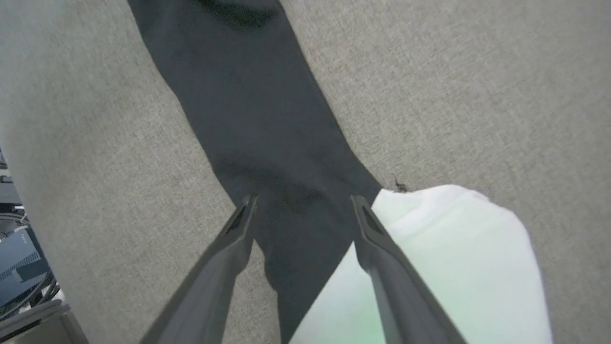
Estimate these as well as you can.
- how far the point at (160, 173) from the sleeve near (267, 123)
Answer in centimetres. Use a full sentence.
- distance from the point at (160, 173) to the sleeve near (267, 123) is roughly 6.4 cm
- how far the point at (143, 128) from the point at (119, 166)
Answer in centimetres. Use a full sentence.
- distance from the point at (143, 128) to the point at (119, 166) is roughly 2.6 cm
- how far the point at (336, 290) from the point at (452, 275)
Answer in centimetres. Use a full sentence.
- distance from the point at (336, 290) to the point at (452, 275) is roughly 5.8 cm
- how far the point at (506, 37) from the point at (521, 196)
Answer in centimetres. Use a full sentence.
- distance from the point at (506, 37) to the point at (521, 196) is roughly 9.8 cm
